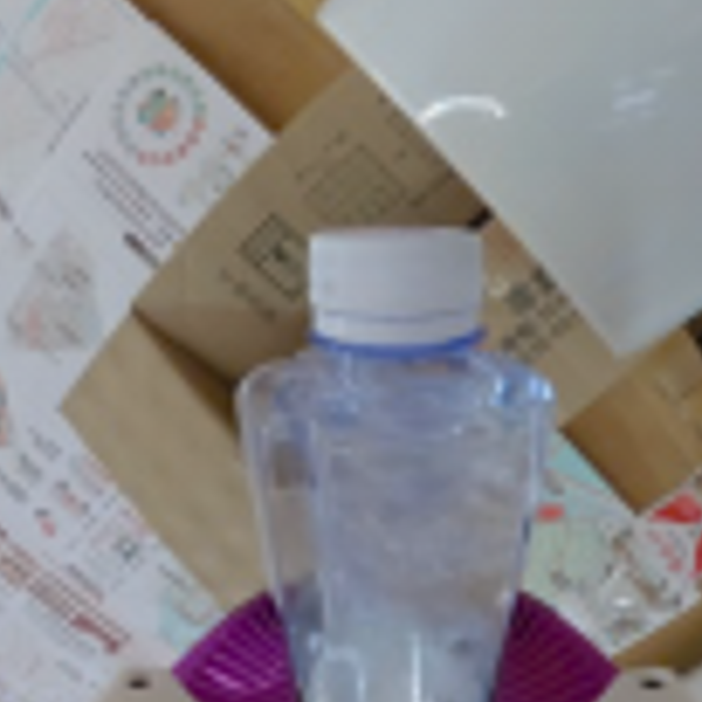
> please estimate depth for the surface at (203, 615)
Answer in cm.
Approximately 70.2 centimeters.
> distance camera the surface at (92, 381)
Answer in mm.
Approximately 385 millimeters.
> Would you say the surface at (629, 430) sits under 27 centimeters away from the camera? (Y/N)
N.
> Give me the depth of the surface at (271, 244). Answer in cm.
Approximately 34.7 centimeters.
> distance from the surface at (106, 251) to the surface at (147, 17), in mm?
Approximately 217 millimeters.
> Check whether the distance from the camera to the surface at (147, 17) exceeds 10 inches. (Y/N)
Y.
